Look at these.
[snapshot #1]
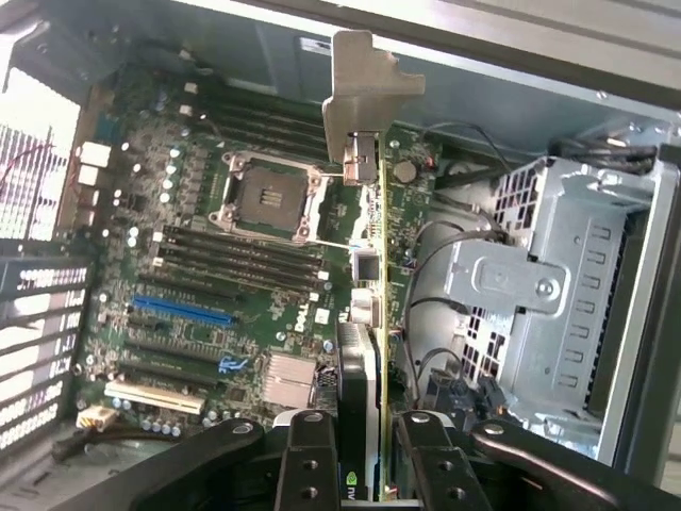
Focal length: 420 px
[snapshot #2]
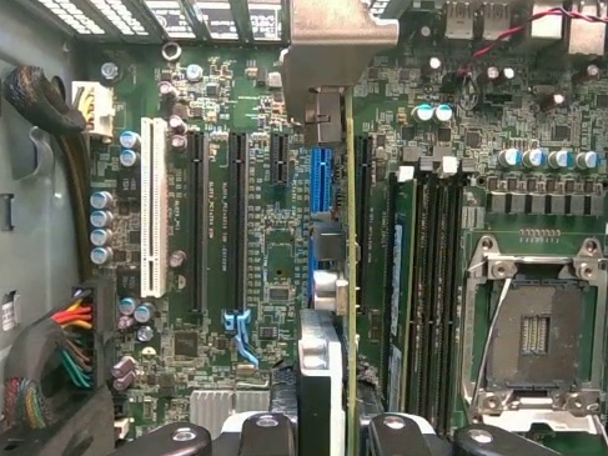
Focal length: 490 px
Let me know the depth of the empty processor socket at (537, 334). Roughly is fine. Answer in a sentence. The camera sees the empty processor socket at (537, 334) at a depth of 26 centimetres.
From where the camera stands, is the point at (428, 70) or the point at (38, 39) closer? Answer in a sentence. Looking at the point at (428, 70) and the point at (38, 39), the camera sits closer to the point at (38, 39).
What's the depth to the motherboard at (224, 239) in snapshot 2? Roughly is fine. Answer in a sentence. The depth of the motherboard at (224, 239) in snapshot 2 is 25 centimetres.
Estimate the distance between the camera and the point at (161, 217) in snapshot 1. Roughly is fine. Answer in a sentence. From where the picture was taken, the point at (161, 217) in snapshot 1 is about 38 centimetres away.
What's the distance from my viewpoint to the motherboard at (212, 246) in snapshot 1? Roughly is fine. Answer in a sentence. The motherboard at (212, 246) in snapshot 1 sits 38 centimetres from the camera.
